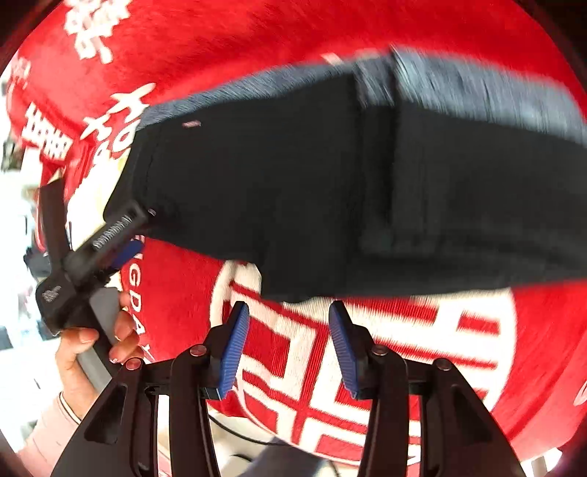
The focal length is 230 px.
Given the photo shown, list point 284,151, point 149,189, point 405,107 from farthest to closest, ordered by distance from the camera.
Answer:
1. point 149,189
2. point 284,151
3. point 405,107

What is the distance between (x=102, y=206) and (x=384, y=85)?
524 mm

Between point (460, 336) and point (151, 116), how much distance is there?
19.00 inches

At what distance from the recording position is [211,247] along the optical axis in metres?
0.235

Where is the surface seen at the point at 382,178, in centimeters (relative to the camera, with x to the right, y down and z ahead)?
(6.8, -4.8, 14.3)

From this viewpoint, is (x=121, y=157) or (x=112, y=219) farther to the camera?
(x=121, y=157)

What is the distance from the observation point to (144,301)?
0.295 metres

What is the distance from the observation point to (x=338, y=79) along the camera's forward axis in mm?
158

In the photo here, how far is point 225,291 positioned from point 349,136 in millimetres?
197

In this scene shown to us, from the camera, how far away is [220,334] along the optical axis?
0.294ft

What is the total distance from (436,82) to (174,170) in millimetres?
305

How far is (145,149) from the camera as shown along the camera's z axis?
272 mm

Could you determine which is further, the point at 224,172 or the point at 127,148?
the point at 127,148

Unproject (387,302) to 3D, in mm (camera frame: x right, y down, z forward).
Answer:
(79, 44, 156)

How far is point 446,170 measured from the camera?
0.119 metres

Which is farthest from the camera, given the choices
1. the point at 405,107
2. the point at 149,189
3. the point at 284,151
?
the point at 149,189

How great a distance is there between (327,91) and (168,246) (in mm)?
265

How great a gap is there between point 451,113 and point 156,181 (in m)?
0.345

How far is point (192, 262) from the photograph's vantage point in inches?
10.12

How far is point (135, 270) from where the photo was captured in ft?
0.972

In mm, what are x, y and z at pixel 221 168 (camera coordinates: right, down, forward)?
(-73, -85, 230)

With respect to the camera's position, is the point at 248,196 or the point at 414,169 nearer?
the point at 414,169

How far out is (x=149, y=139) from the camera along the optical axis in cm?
26.9
